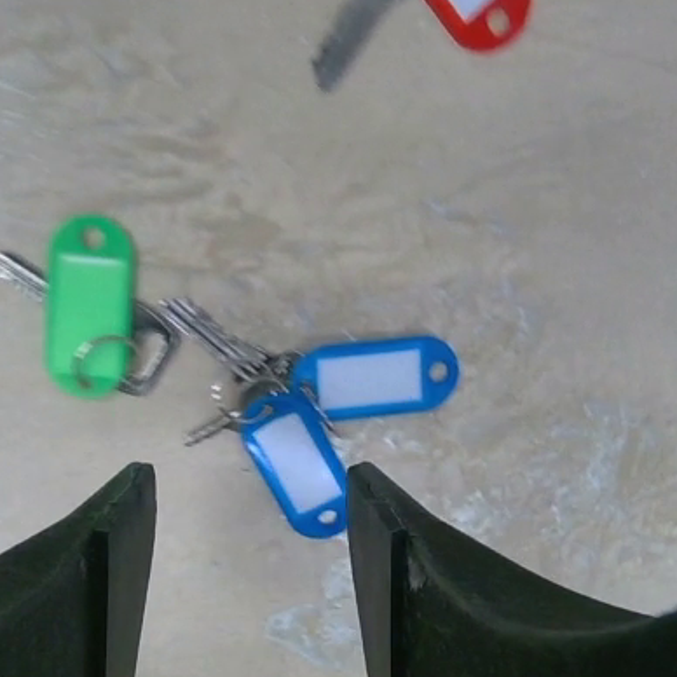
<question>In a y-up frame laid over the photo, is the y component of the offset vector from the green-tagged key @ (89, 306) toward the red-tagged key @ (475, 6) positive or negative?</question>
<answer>Positive</answer>
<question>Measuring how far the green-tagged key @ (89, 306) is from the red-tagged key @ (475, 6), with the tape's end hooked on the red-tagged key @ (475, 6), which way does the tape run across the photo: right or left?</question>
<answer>Left</answer>
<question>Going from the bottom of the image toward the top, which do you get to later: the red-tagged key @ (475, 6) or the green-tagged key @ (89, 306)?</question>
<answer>The red-tagged key</answer>
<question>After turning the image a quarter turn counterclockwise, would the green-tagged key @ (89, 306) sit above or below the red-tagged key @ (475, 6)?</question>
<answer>Below</answer>
